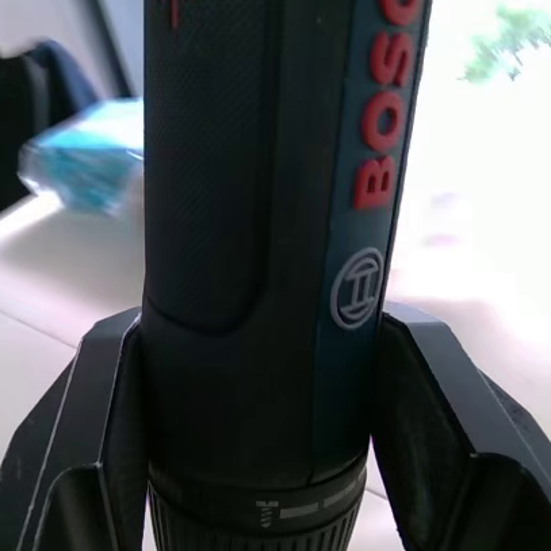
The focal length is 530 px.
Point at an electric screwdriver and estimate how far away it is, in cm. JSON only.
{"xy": [283, 72], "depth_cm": 5.6}
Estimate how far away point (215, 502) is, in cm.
7.8
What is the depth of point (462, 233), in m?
0.433
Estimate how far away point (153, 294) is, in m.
0.075
